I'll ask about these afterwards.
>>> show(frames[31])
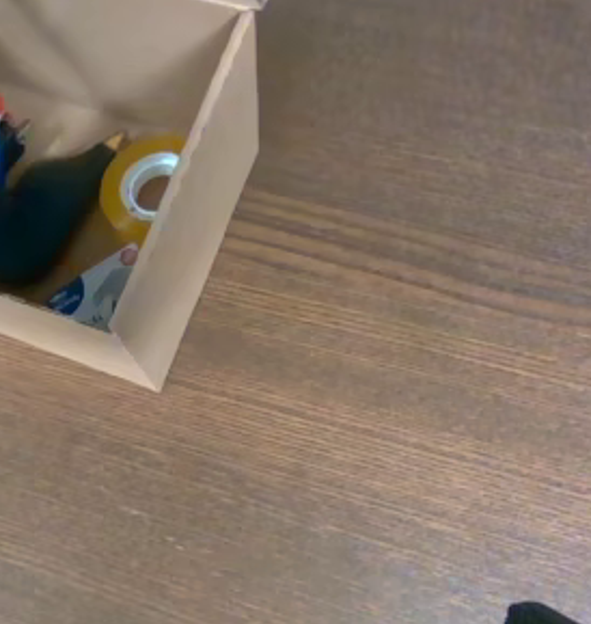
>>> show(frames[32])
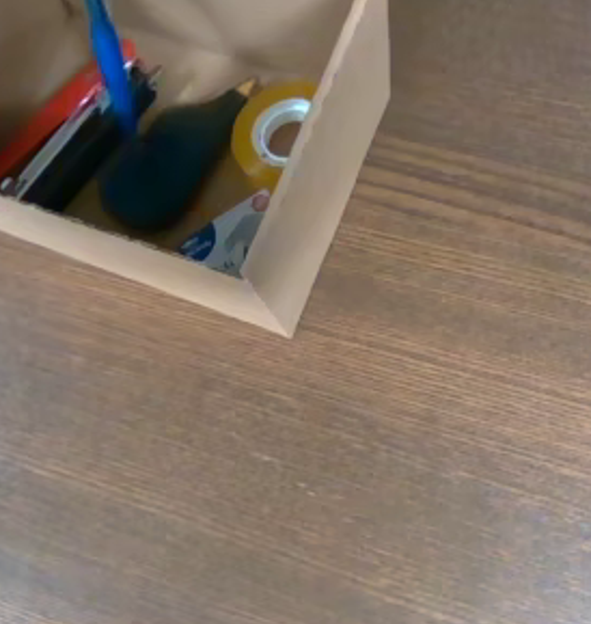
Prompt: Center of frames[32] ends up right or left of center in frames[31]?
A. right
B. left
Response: B

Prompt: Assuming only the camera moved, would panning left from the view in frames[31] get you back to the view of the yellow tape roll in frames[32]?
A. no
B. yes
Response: B

